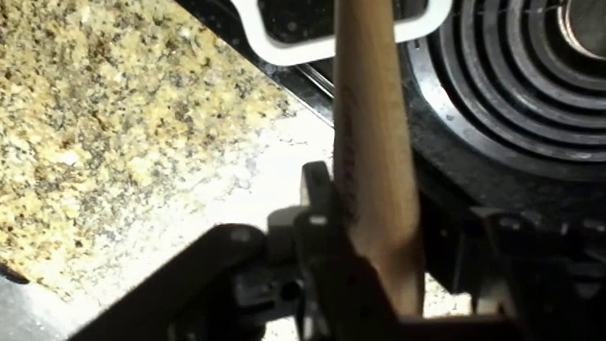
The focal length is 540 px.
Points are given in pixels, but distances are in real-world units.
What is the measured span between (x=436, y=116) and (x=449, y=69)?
37 millimetres

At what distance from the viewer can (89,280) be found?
0.561 meters

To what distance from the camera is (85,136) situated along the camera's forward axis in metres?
0.459

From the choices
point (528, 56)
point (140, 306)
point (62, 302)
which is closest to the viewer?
point (140, 306)

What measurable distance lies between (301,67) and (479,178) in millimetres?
142

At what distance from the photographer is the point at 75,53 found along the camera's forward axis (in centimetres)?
41.5

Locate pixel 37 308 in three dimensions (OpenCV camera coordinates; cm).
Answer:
(-42.8, 22.2, 85.6)

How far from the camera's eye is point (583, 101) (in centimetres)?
32.1

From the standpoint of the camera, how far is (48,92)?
1.437 ft

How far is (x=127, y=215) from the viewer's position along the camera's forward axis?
0.504 meters

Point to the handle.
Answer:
[371,104]

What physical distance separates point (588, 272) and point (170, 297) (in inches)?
3.45

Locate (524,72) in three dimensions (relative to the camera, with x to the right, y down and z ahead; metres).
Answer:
(0.126, -0.056, 0.315)

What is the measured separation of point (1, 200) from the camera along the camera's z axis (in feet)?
1.685

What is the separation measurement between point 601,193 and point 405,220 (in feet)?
0.912

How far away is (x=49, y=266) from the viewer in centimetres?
55.8

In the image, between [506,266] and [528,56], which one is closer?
[506,266]

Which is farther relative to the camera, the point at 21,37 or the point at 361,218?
the point at 21,37
